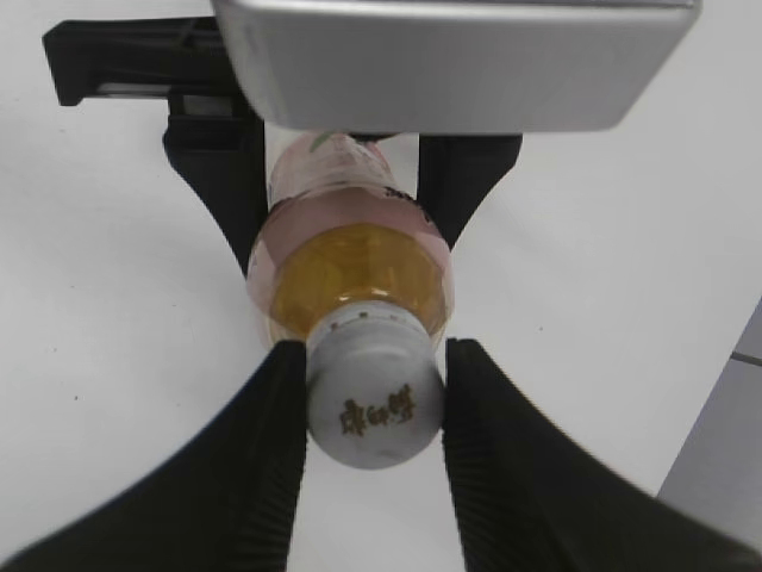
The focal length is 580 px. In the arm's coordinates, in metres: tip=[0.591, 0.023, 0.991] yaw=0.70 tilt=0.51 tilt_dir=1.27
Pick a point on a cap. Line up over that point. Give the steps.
Cap: at (375, 399)
Spot straight below the gripper: (378, 387)
Gap right in the image ≈ -0.005 m
Gap up in the image ≈ 0.002 m
Image right, in the arm's axes = (cos(yaw), sin(yaw)) = (cos(0.70), sin(0.70)) = (0.765, 0.644)
Image up, in the arm's axes = (-sin(yaw), cos(yaw)) = (-0.644, 0.765)
Move = gap right × image right + gap up × image up = -0.005 × (0.765, 0.644) + 0.002 × (-0.644, 0.765) = (-0.005, -0.002) m
Goal = tip + move = (0.591, 0.023) + (-0.005, -0.002) = (0.586, 0.021) m
Length of the move = √((-0.005)² + (-0.002)²) = 0.005 m
Lined up before the move (within 0.02 m)? 0.005 < 0.02, so yes
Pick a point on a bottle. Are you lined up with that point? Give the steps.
Bottle: at (351, 268)
Spot straight below the gripper: (378, 387)
Gap right in the image ≈ 0.001 m
Gap up in the image ≈ 0.023 m
Image right, in the arm's axes = (cos(yaw), sin(yaw)) = (cos(0.70), sin(0.70)) = (0.765, 0.644)
Image up, in the arm's axes = (-sin(yaw), cos(yaw)) = (-0.644, 0.765)
Move = gap right × image right + gap up × image up = 0.001 × (0.765, 0.644) + 0.023 × (-0.644, 0.765) = (-0.014, 0.018) m
Goal = tip + move = (0.591, 0.023) + (-0.014, 0.018) = (0.577, 0.041) m
Length of the move = √((-0.014)² + 0.018²) = 0.023 m
Lined up (within 0.02 m)? 0.023 ≥ 0.02, so no
